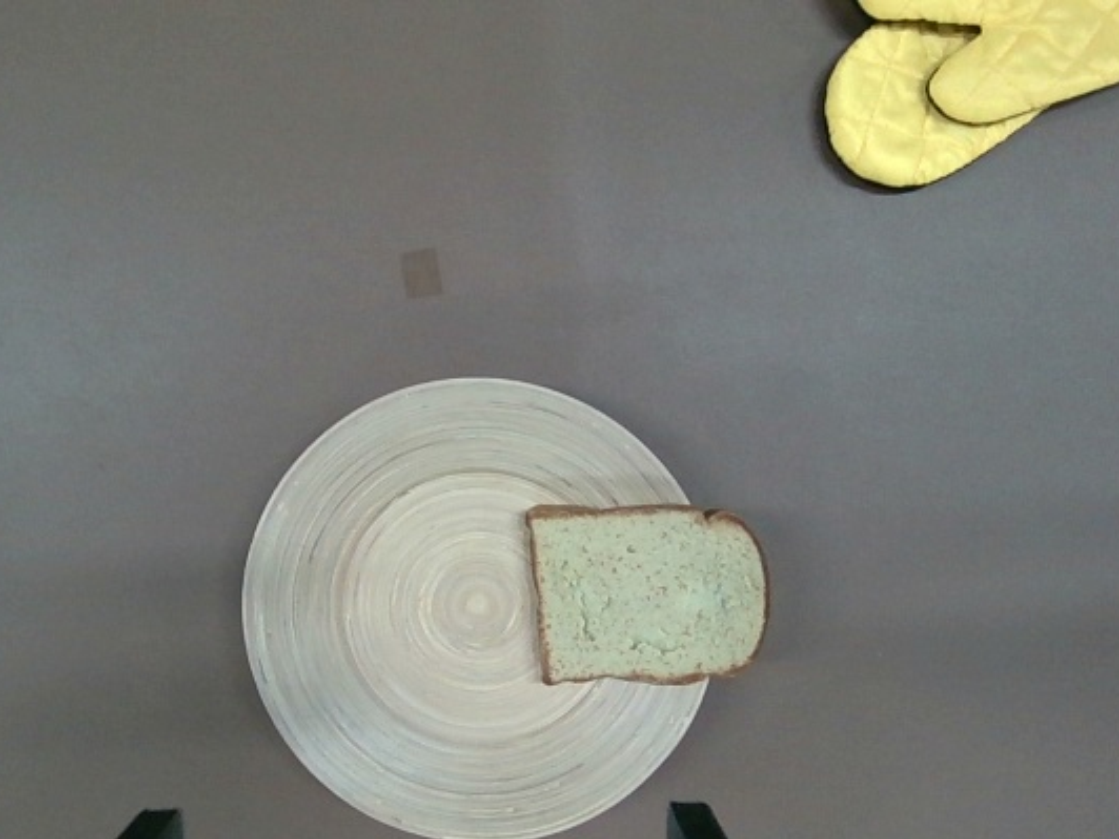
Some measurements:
The side of the image the crust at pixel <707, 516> must move toward to reach the plate at pixel <388, 598> is the left.
Shifting the plate at pixel <388, 598> onto where the bread at pixel <650, 589> is means going, along the camera's axes, 6.5 in right, 0.4 in up and 1.8 in back.
